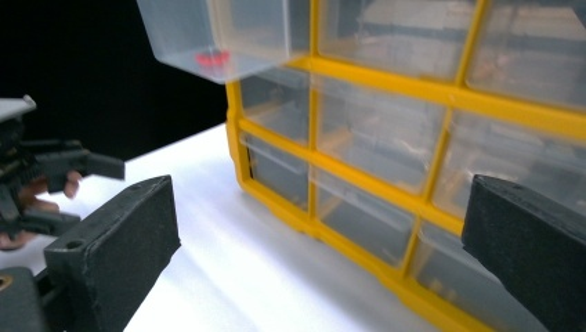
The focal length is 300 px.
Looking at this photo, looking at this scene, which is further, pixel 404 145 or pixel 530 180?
pixel 404 145

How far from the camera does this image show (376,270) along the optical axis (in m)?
0.302

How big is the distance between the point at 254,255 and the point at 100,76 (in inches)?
47.99

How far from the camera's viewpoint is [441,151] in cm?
21.5

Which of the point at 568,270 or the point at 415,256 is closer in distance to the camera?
the point at 568,270

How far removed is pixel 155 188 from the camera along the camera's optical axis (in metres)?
0.082

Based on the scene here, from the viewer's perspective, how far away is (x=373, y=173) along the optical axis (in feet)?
0.881

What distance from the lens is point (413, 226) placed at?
244mm

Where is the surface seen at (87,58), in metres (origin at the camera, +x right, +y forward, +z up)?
(-0.788, 1.149, 0.417)

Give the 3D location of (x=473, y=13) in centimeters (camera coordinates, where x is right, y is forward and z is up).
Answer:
(10.7, 17.5, 9.1)

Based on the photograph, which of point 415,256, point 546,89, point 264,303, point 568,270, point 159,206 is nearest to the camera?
point 568,270

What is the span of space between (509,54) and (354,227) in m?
0.203

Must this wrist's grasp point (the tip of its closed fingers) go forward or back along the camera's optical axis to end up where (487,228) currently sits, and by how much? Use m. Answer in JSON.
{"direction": "back", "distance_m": 0.028}

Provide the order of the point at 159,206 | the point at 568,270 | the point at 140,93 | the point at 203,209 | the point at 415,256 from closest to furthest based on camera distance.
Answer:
1. the point at 568,270
2. the point at 159,206
3. the point at 415,256
4. the point at 203,209
5. the point at 140,93

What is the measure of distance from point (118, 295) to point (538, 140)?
218mm

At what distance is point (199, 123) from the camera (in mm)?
1641

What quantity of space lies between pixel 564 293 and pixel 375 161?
201 millimetres

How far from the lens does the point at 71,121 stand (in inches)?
47.58

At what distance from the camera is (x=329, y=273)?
1.066 ft

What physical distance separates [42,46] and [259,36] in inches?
48.28

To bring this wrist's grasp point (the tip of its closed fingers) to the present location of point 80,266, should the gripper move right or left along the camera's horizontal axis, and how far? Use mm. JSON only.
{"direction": "left", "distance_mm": 49}

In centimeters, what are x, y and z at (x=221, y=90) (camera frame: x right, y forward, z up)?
(-38.2, 163.8, 41.6)

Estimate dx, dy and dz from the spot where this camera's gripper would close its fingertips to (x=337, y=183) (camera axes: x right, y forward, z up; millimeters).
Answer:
(36, 181, -8)

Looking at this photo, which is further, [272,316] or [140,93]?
[140,93]

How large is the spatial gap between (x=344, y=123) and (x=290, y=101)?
0.067 metres

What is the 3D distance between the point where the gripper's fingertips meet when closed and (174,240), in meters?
0.051

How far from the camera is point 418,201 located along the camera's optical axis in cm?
24.0
